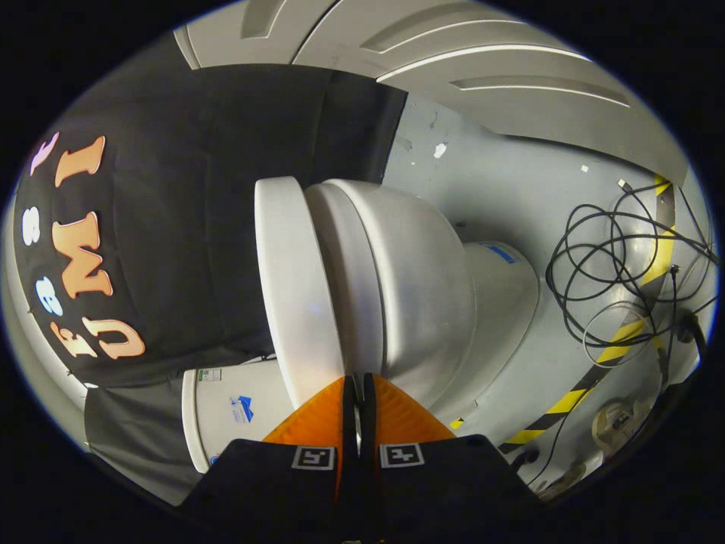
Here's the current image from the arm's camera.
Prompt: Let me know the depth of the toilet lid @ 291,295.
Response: 5.1 inches.

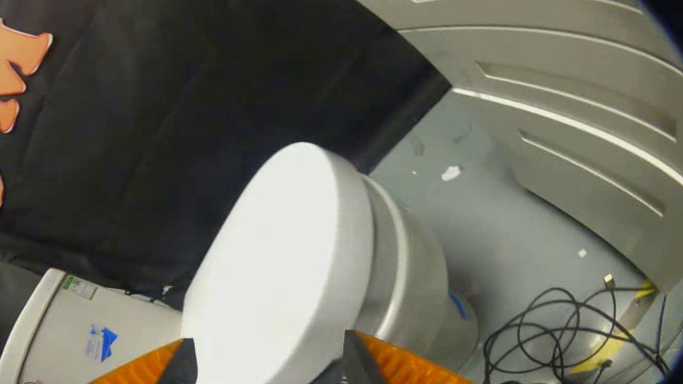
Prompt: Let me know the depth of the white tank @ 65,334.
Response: 12.9 inches.

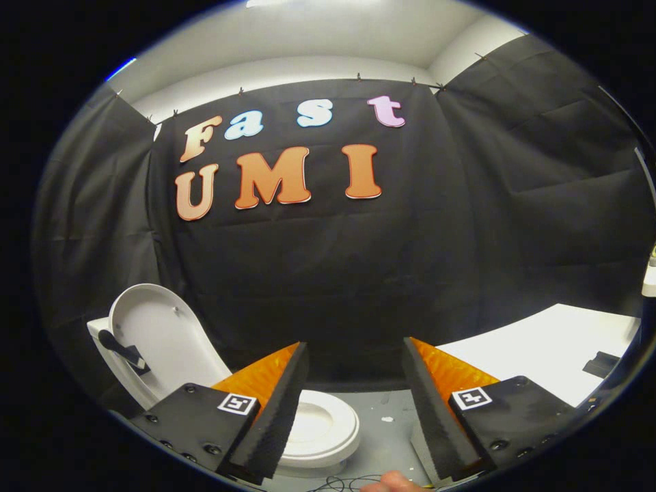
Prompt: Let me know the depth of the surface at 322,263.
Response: 43.1 inches.

